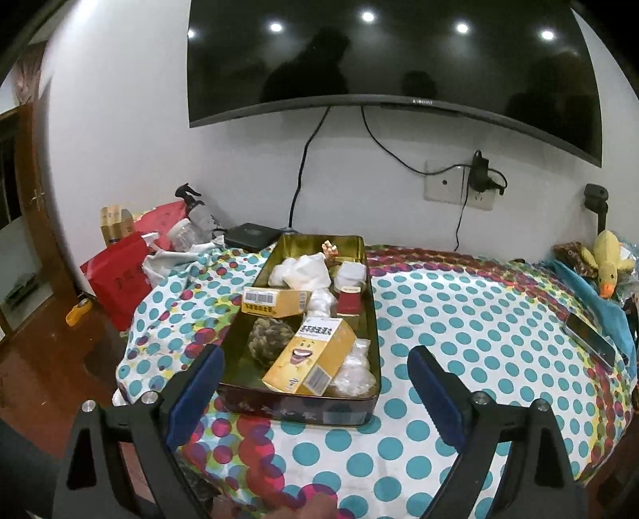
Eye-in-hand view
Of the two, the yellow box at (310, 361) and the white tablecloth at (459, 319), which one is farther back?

the white tablecloth

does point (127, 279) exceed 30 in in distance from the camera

no

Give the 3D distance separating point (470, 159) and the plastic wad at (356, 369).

approx. 48.1 cm

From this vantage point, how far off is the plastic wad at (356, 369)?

approx. 21.6 cm

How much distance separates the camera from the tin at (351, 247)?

approx. 47.1 cm

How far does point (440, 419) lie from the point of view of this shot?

approx. 6.9 cm

